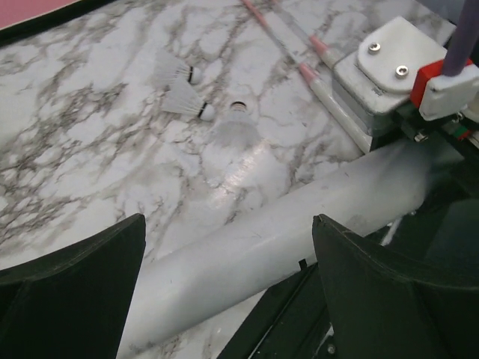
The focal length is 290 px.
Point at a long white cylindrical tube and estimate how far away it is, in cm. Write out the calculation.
Location: (187, 287)
Edges: (262, 207), (295, 271)
Span in pixels = √((295 - 262)² + (271 - 207)²) = 72 px
Actual span ≈ 5.6 cm
Distance from the camera = focal length · actual span / span in pixels = 290 · 5.6 / 72 = 22.6 cm
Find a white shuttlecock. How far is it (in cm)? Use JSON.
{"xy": [182, 100], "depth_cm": 43.7}
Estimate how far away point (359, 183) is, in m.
0.236
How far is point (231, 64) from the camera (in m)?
0.514
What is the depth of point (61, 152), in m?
0.432
